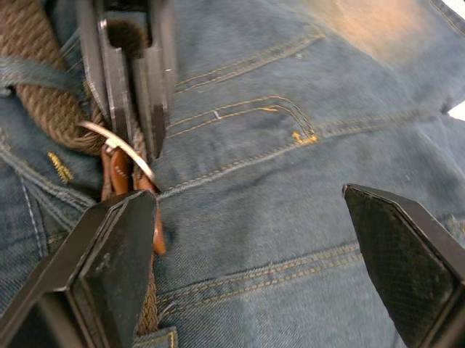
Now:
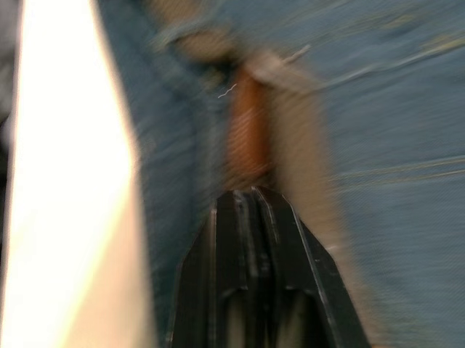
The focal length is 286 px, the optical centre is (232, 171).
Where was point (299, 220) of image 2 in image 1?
on the gripper
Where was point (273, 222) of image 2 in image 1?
on the gripper
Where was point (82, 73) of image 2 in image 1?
out of view
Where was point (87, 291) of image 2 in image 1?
out of view
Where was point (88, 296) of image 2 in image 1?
out of view
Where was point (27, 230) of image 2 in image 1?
out of view
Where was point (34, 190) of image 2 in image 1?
out of view
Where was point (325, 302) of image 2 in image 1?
on the gripper
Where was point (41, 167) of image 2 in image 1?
out of view
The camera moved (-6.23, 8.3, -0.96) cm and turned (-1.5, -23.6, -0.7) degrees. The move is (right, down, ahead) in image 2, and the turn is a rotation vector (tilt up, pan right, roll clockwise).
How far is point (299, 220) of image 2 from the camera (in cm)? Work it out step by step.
Same point in image 1: it moves with the camera, so can't triangulate
Depth ≈ 7.2 cm
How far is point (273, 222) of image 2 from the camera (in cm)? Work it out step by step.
Same point in image 1: it moves with the camera, so can't triangulate
Depth ≈ 7.0 cm
